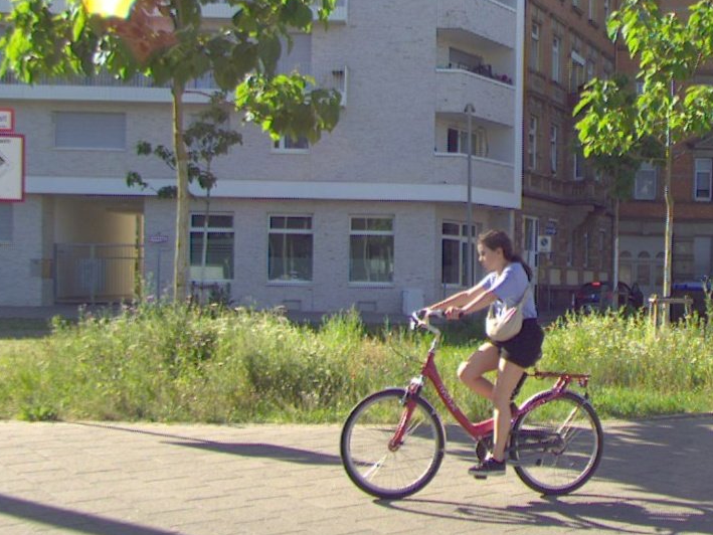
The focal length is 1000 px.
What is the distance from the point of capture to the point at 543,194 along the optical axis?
39294mm

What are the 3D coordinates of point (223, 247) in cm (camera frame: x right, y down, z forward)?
(-450, -66, 3556)

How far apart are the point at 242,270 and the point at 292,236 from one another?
4.73 meters

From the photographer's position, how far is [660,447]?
7.87 meters

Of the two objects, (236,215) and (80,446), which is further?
(236,215)

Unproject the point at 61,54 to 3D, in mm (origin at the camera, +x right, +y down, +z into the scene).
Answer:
(-3136, -2210, 11354)

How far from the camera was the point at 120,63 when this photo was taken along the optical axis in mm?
9803

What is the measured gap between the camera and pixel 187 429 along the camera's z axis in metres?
8.19

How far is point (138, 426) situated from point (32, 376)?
2.16 meters

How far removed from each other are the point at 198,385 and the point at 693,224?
42155 mm

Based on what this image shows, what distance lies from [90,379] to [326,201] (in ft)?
84.4

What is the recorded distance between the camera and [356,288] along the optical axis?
34818 mm

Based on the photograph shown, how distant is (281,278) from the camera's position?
1388 inches

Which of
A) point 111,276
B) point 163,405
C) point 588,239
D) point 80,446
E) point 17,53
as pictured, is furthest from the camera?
point 588,239

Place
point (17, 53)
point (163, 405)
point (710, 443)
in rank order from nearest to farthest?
1. point (710, 443)
2. point (163, 405)
3. point (17, 53)

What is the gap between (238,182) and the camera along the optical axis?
34646 millimetres

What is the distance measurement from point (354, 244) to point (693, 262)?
19.4 m

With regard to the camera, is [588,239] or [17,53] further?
[588,239]

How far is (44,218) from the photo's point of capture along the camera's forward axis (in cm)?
3615

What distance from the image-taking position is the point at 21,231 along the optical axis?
36.0m

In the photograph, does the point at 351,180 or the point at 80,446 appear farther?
the point at 351,180

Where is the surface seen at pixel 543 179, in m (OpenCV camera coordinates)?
(7.55, -3.42, 39.59)

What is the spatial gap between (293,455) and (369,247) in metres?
27.9
